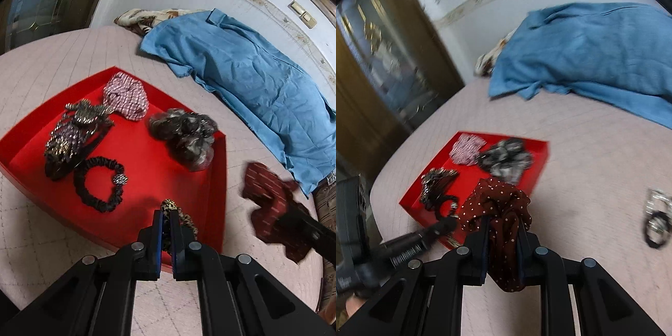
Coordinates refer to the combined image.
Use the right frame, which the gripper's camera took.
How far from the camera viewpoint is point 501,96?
1.790 feet

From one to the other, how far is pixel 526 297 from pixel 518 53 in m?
0.698

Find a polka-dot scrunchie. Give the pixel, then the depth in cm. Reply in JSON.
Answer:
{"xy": [499, 203], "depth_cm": 12.7}

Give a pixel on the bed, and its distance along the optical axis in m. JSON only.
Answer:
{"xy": [592, 167], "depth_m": 0.254}

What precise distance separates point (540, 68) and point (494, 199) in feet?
1.666

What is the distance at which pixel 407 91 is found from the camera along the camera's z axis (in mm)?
822

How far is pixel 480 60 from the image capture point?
0.738 meters

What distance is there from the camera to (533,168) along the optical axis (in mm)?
245

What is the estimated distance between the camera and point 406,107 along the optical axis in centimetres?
85.6

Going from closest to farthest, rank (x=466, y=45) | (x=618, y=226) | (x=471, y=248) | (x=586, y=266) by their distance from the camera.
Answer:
(x=586, y=266), (x=471, y=248), (x=618, y=226), (x=466, y=45)

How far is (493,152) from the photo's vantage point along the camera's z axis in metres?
0.278

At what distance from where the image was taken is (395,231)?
288mm

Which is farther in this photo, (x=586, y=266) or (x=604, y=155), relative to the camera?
(x=604, y=155)

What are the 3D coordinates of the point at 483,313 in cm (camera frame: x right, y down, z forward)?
(-2.8, 20.0, 14.8)

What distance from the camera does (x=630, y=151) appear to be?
244 millimetres

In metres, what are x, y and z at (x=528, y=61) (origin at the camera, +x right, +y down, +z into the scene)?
(0.089, -0.375, 0.460)

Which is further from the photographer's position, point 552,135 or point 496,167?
point 552,135

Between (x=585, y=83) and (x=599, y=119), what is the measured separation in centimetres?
16.6

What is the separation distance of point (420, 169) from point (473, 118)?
0.232 metres
